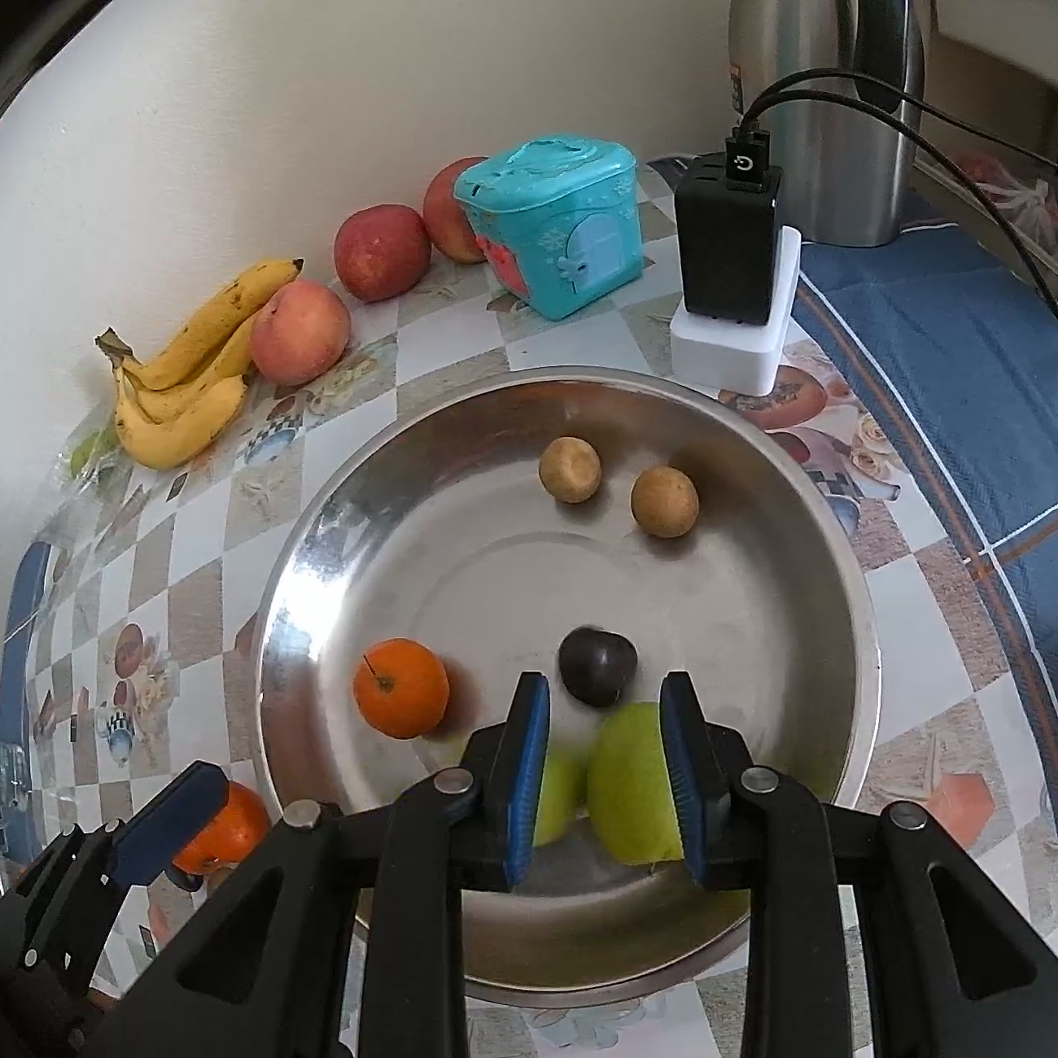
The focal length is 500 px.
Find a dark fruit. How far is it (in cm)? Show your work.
Location: (595, 662)
Opposite edges: (559, 648), (628, 682)
Apparent span = sqrt((628 - 559)^2 + (682 - 648)^2) = 77 px
True span ≈ 2.7 cm
Depth = focal length * true span / apparent span = 500 * 2.7 / 77 = 17.5 cm
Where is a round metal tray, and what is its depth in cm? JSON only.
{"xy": [437, 538], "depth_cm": 21.3}
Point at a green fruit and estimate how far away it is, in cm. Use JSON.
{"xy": [631, 802], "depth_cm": 13.2}
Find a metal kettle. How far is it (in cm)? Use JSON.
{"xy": [844, 163], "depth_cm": 20.6}
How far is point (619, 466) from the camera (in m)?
0.205
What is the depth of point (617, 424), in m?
0.198
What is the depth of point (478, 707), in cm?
18.2
